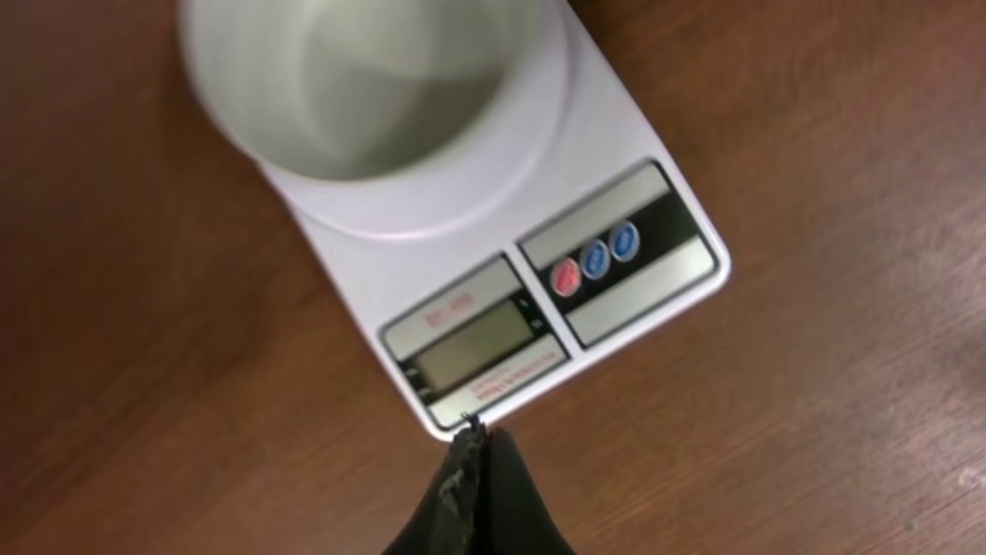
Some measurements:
**Question:** Jaw opening for the display in meters? A rough figure will do.
**Answer:** around 0.02m

**Question:** How far does the scale lie from the point of view of this shot in meters? A rough figure will do.
**Answer:** around 0.22m

**Question:** Let me know the depth of the display. In meters, please. A rough figure will do.
**Answer:** around 0.22m

**Question:** What would a ruler say the display is, lengthwise in meters? A rough figure will do.
**Answer:** around 0.05m

